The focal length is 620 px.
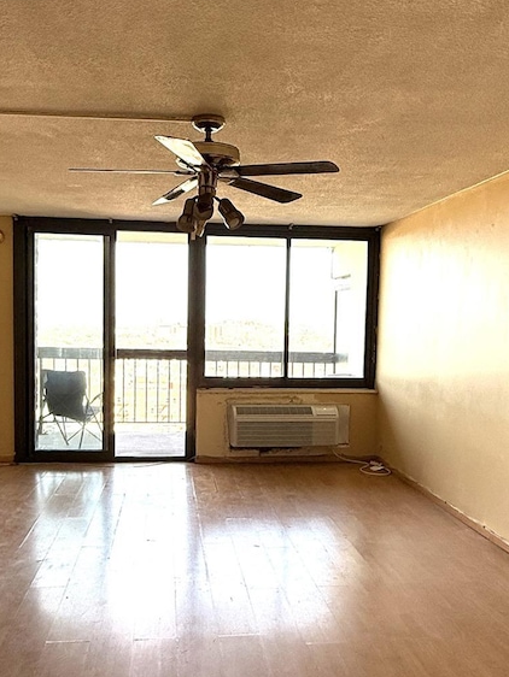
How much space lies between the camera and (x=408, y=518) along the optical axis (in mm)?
4450

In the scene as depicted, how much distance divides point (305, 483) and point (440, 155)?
9.87ft

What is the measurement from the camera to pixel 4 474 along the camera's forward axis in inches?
217

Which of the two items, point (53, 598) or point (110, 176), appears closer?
point (53, 598)

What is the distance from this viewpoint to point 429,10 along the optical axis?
1.94 meters

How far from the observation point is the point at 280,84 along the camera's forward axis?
258 centimetres

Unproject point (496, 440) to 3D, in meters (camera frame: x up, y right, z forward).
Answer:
(-0.66, 1.56, 4.01)

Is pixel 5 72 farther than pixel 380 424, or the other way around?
pixel 380 424

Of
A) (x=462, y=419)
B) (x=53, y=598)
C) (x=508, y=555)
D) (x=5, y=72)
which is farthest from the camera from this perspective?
(x=462, y=419)

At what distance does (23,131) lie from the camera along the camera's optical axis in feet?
10.5

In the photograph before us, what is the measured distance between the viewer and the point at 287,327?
21.2 ft

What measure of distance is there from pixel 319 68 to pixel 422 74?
0.40 m

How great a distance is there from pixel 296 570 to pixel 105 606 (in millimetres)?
1094

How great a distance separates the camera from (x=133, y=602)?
9.90 feet

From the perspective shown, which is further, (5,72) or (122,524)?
(122,524)

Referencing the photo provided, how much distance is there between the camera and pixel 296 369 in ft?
21.3

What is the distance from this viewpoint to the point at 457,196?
4.68 meters

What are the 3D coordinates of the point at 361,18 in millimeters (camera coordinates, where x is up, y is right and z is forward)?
(1008, 336, 2007)

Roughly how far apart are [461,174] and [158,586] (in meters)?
3.13

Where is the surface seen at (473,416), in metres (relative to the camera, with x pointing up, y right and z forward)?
(-0.55, 1.53, 4.33)

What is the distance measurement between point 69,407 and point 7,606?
3302 mm

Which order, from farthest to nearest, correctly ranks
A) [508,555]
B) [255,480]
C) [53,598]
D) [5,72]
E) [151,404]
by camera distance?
[151,404], [255,480], [508,555], [53,598], [5,72]

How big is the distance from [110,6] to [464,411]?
355 cm
